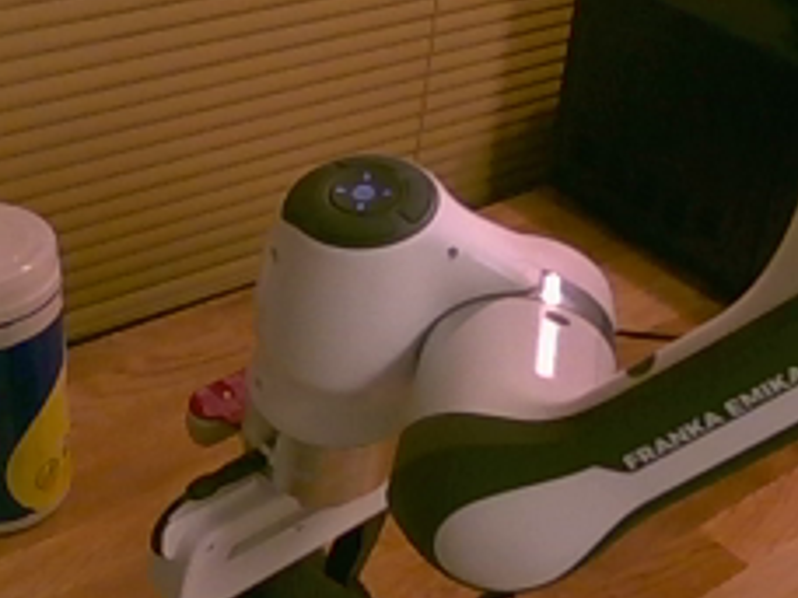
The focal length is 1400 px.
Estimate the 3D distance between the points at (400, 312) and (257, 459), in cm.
13.5
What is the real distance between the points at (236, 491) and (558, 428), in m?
0.215
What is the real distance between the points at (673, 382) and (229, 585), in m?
0.310
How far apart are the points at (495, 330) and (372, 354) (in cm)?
5.9
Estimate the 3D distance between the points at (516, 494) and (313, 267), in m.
0.137
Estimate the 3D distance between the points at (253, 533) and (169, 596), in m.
0.056
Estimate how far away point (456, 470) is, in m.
0.587
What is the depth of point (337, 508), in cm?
78.6
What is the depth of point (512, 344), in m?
0.626
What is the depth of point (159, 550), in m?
0.739
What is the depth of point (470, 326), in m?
0.643
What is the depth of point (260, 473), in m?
0.734
